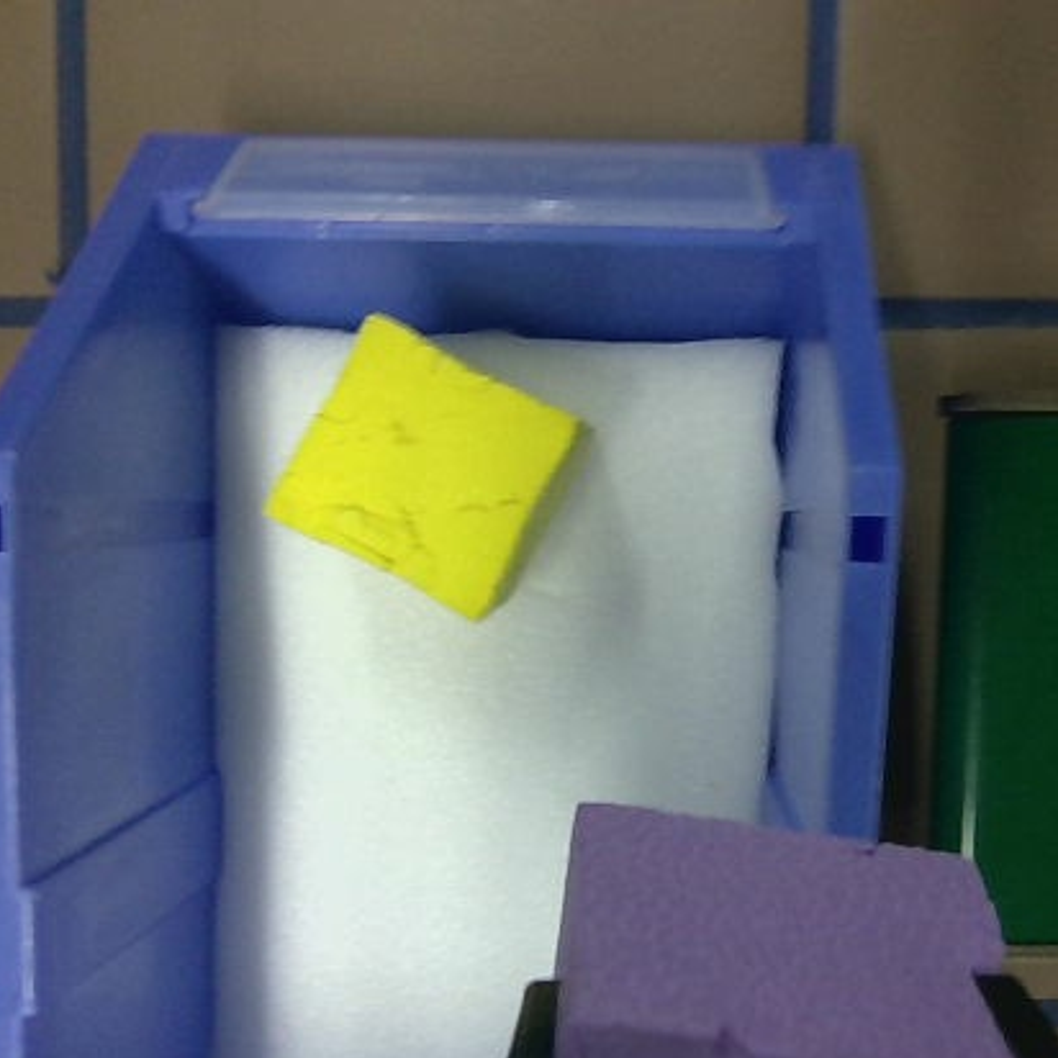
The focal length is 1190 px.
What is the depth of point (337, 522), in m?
0.32
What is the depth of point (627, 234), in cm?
31.0
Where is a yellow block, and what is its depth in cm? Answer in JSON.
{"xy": [424, 468], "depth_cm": 32.0}
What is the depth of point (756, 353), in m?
0.34
